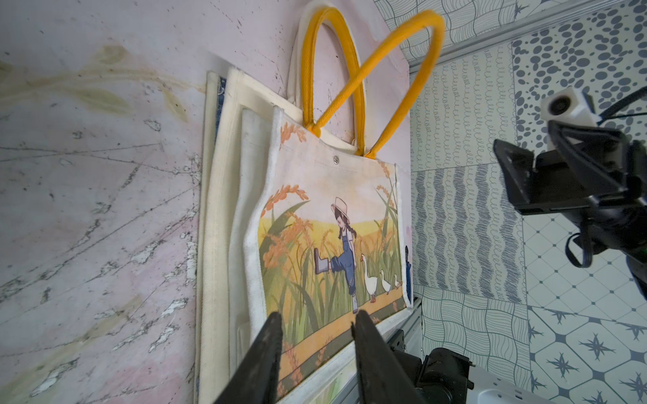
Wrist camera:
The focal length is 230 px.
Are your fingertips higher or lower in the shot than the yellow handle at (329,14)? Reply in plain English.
In the shot, the fingertips appear lower than the yellow handle at (329,14).
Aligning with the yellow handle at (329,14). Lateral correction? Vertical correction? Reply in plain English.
Approximately 1.3 cm right and 15.1 cm up.
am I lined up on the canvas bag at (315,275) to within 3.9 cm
no
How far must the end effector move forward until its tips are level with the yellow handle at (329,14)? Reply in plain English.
Still 29.4 cm.
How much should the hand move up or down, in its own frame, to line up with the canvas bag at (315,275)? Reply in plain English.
Move 9.3 cm down.
